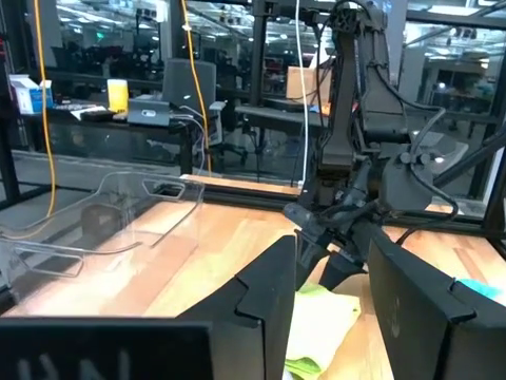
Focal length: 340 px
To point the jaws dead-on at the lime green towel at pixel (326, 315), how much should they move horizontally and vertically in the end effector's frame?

Right 1.7 cm, down 24.8 cm

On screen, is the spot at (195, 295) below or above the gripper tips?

Below

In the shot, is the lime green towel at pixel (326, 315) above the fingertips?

No

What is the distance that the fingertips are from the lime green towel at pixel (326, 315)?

Approximately 36.8 cm

